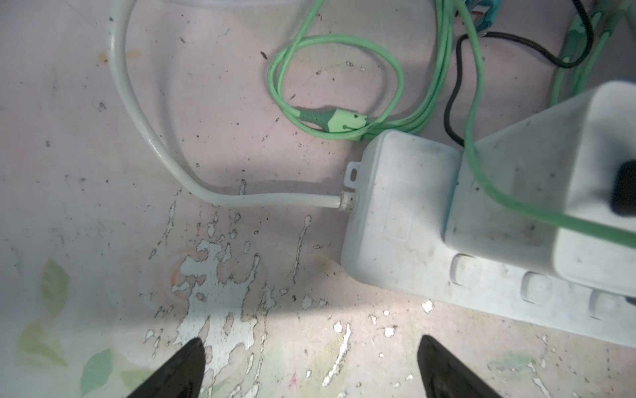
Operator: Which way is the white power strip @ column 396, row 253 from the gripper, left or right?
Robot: right
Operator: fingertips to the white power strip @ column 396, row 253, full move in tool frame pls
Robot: right: 4.3 centimetres, up: 2.5 centimetres, forward: 2.6 centimetres
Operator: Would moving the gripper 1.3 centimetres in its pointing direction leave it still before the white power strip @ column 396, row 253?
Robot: yes
